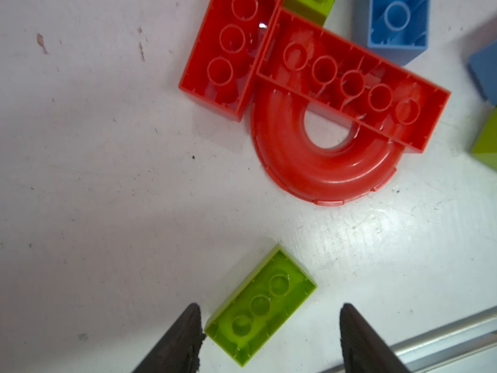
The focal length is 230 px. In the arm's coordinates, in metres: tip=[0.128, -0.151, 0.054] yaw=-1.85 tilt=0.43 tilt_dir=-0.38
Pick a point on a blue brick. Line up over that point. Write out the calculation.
Blue brick: at (391, 12)
Going straight down, the gripper lands at: (264, 276)
Offset right in the image ≈ 0.065 m
Offset up in the image ≈ 0.135 m
Image right, in the arm's axes = (cos(yaw), sin(yaw)) = (cos(-1.85), sin(-1.85)) = (-0.276, -0.961)
Image up, in the arm's axes = (-sin(yaw), cos(yaw)) = (0.961, -0.276)
Move = offset right × image right + offset up × image up = 0.065 × (-0.276, -0.961) + 0.135 × (0.961, -0.276) = (0.112, -0.100) m
Target = tip + move = (0.128, -0.151) + (0.112, -0.100) = (0.240, -0.251) m
Distance to move = √(0.112² + (-0.100)²) = 0.150 m
Lined up before the move (within 0.02 m)? 0.150 ≥ 0.02, so no
